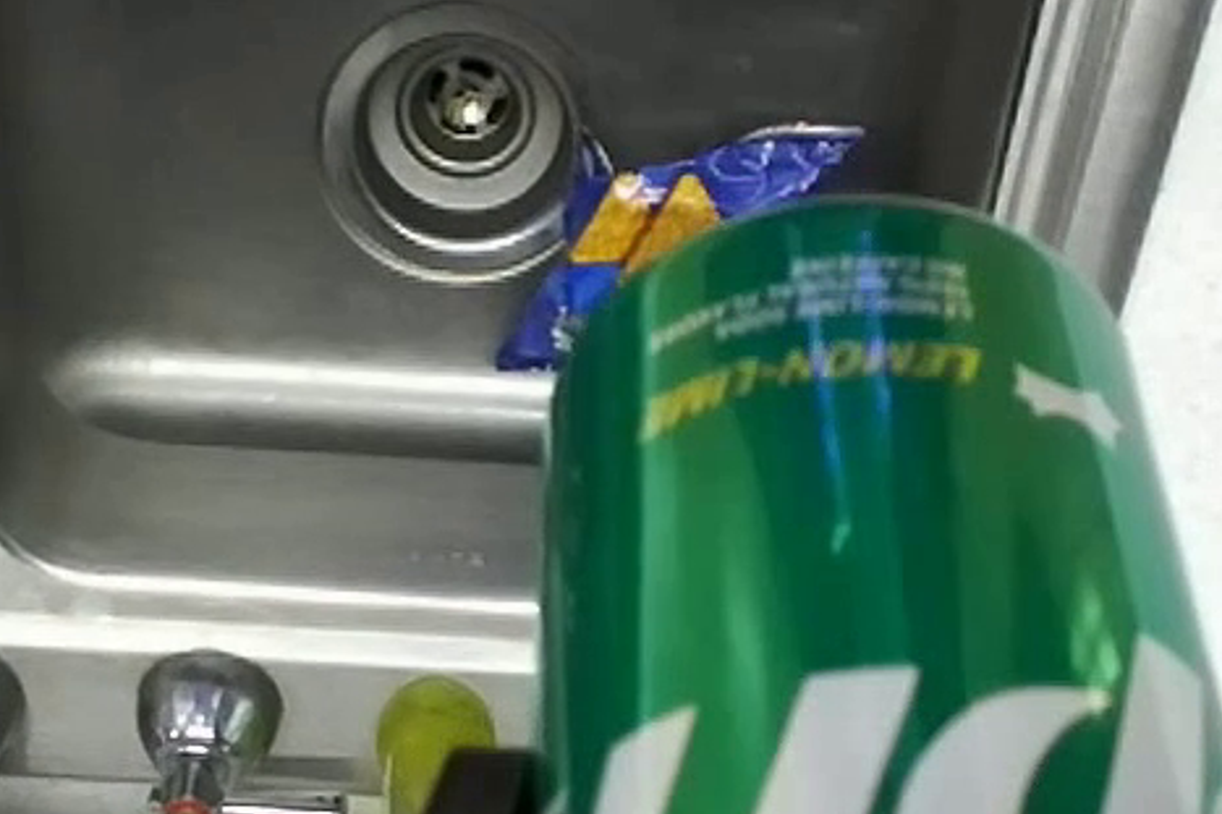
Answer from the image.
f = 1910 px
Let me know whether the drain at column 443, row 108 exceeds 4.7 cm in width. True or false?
True
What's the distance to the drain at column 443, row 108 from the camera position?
79.3 cm
